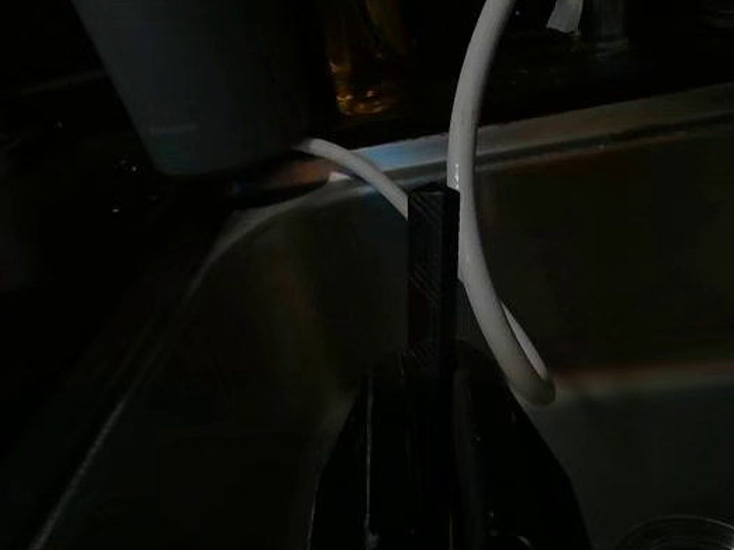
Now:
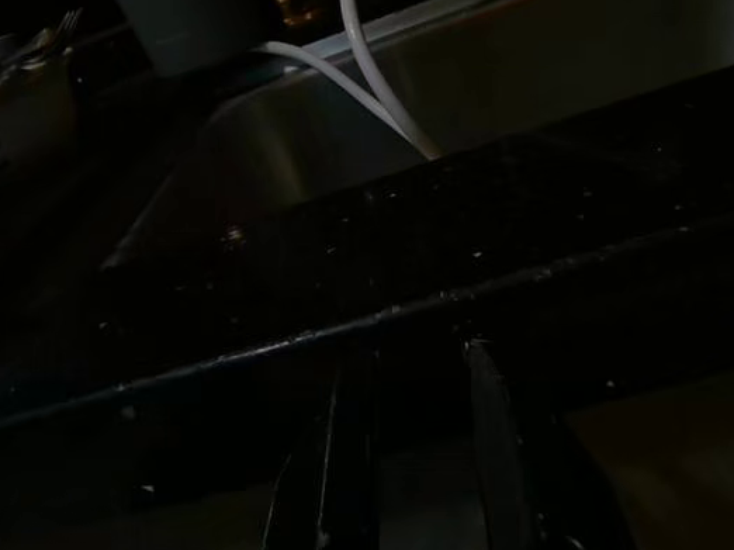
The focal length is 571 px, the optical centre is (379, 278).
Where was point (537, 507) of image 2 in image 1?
on the gripper
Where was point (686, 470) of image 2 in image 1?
out of view
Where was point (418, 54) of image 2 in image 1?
[525, 190]
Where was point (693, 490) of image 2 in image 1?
out of view
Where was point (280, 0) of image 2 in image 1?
[336, 69]
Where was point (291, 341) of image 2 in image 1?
out of view
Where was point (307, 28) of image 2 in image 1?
[370, 123]
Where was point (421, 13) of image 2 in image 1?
[539, 132]
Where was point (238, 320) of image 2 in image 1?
out of view
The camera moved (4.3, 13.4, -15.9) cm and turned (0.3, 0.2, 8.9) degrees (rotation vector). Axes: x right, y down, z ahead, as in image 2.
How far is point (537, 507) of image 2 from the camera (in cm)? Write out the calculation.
Same point in image 1: it moves with the camera, so can't triangulate
Depth ≈ 6.8 cm
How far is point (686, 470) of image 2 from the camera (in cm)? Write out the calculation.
Same point in image 1: out of view, so can't triangulate
Depth ≈ 14.6 cm
